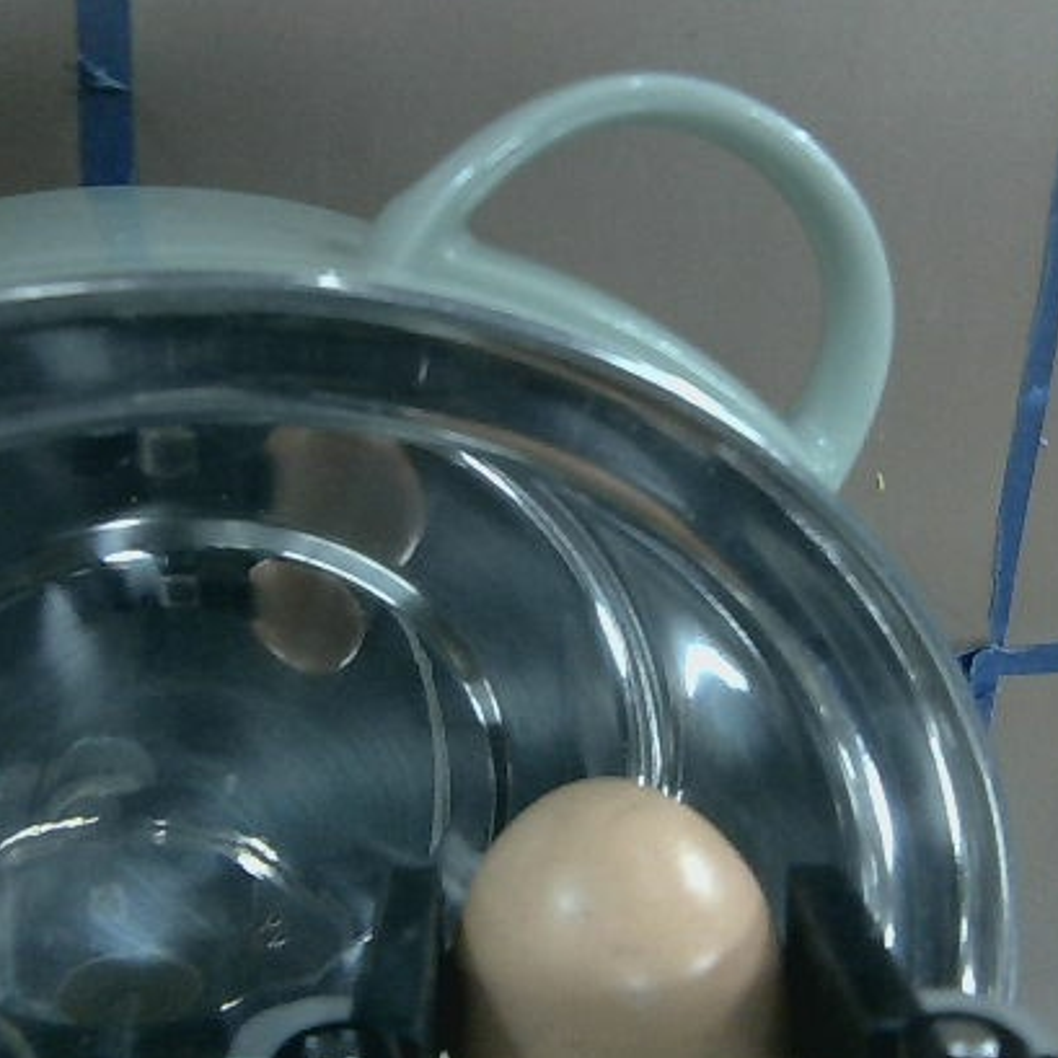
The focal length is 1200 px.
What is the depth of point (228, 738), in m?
0.23
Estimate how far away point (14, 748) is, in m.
0.21
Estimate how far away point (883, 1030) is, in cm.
11.8
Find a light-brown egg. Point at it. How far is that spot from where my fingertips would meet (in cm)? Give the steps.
Where the fingertips would meet: pixel (611, 943), depth ≈ 16.0 cm
Light-brown egg: pixel (616, 929), depth ≈ 13.5 cm
Forward = object depth - fingertip depth = 13.5 - 16.0 = -2.5 cm
Right of the fingertips ≈ -0.1 cm
Down from the fingertips ≈ -1.1 cm
Straight-line distance = sqrt(forward^2 + right^2 + down^2) = sqrt((-2.5)^2 + (-0.1)^2 + (-1.1)^2) = 2.7 cm
